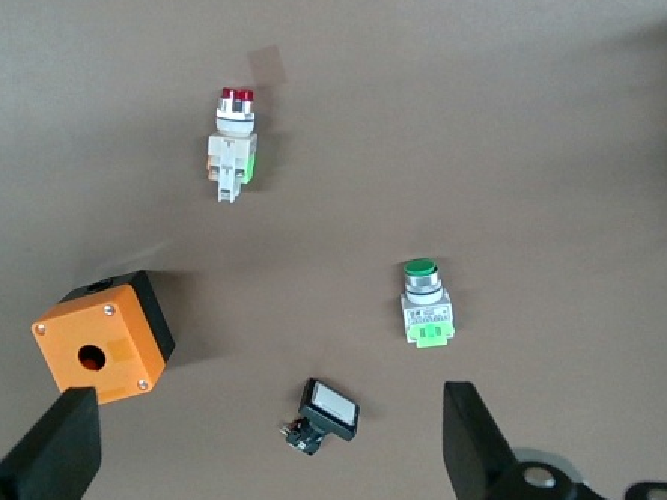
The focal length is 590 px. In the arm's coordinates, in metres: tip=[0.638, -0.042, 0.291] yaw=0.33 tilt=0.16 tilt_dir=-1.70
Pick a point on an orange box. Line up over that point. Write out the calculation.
Orange box: at (103, 336)
Going straight down, the gripper lands at: (326, 167)
Error right in the image ≈ -0.163 m
Error up in the image ≈ -0.112 m
Image right, in the arm's axes = (cos(yaw), sin(yaw)) = (cos(0.33), sin(0.33)) = (0.946, 0.324)
Image up, in the arm's axes = (-sin(yaw), cos(yaw)) = (-0.324, 0.946)
Move = error right · image right + error up · image up = -0.163 · (0.946, 0.324) + (-0.112) · (-0.324, 0.946) = (-0.118, -0.159) m
Target = tip + move = (0.638, -0.042) + (-0.118, -0.159) = (0.520, -0.201) m
Distance to move = √((-0.118)² + (-0.159)²) = 0.198 m
Lined up to begin with (within 0.02 m)? 0.198 ≥ 0.02, so no
